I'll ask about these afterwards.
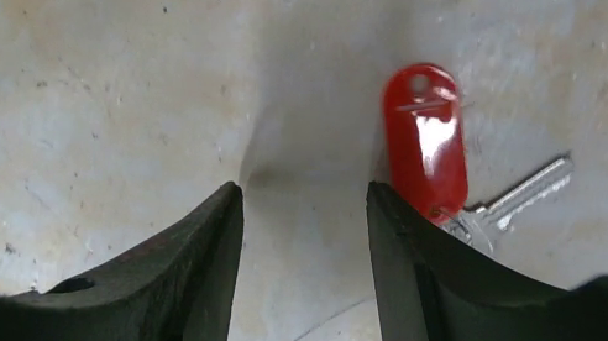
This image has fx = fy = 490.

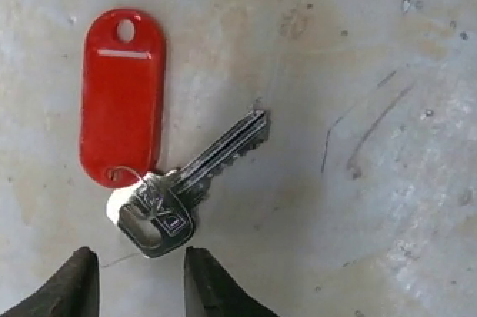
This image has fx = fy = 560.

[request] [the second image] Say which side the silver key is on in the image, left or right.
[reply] Left
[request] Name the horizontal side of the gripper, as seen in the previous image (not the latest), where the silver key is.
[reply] Right
